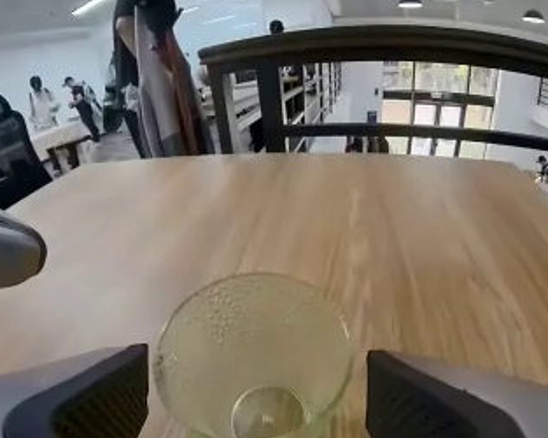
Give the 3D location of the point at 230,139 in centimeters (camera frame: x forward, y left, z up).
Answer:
(72.7, 12.3, 22.8)

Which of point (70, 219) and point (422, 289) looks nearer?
point (422, 289)

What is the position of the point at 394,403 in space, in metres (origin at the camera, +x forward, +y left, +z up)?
(0.063, -0.035, -0.052)

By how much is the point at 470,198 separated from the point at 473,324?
23.9cm

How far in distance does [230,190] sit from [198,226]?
111 millimetres

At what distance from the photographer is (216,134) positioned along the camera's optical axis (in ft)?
3.416

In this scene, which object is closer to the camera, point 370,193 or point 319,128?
point 370,193

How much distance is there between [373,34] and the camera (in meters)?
0.490

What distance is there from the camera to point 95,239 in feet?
1.116

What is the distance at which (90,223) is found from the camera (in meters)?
0.385

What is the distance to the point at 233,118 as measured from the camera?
71.6 cm

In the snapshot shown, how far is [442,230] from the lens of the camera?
293mm

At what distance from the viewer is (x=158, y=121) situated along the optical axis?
35.89 inches

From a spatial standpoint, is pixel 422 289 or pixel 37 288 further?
pixel 37 288

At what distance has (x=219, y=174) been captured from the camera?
19.71 inches

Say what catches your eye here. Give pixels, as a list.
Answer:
- small clear cup [254,367]

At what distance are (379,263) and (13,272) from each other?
28.3 cm

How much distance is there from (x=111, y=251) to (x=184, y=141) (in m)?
0.751
